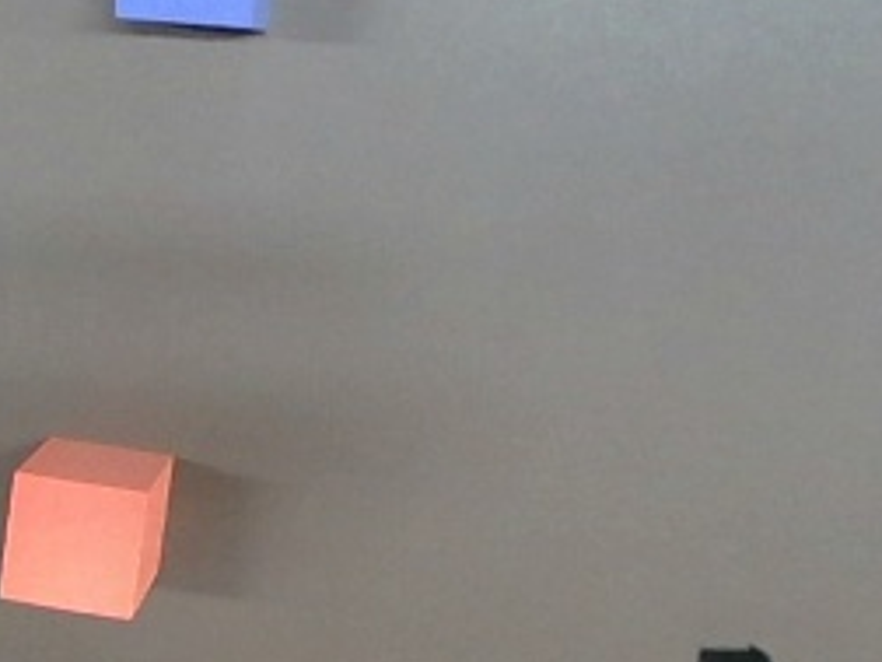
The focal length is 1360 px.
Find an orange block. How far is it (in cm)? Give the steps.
Pixel: (89, 502)
Endpoints: (73, 608), (97, 445)
Span in the image = √((97 − 73)² + (608 − 445)²) = 165 px
Physical span ≈ 7.5 cm
Distance = focal length × physical span ÷ span in the image = 1360 × 7.5 ÷ 165 = 61.8 cm
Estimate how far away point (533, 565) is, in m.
0.66
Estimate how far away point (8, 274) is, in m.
0.66
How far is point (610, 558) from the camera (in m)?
0.66
